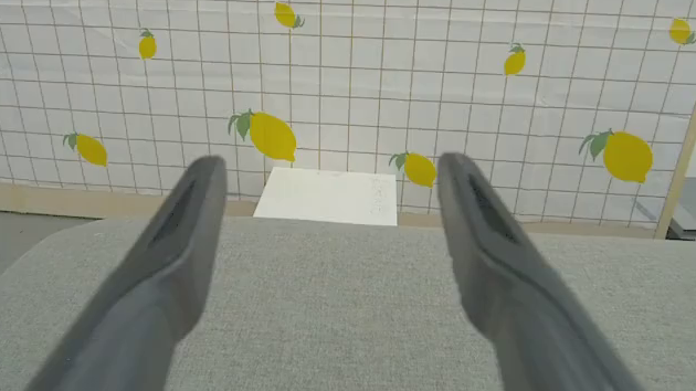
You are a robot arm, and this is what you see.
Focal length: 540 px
> Find the white block. Give the pixel, then the depth in cm.
328,197, 89.1 centimetres
> Can you tell how far point 308,356 is from the camera?
31.9 centimetres.
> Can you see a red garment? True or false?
False.
> In this picture, how far from the camera is the lemon-patterned panel at 323,33?
83.4 centimetres.
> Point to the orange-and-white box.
No orange-and-white box in view.
> farther from camera: point 304,228 than point 50,52? True or false?
False.
